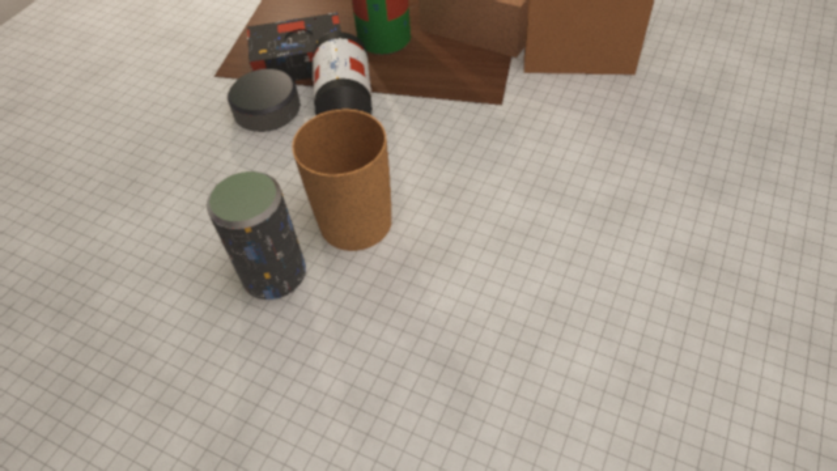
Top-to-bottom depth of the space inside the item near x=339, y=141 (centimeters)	11.7 centimeters
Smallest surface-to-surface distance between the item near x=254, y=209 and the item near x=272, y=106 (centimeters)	18.1 centimeters
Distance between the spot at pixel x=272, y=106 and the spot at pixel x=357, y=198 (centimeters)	23.3 centimeters
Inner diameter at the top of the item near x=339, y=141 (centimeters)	8.5 centimeters
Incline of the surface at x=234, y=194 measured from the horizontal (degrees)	0°
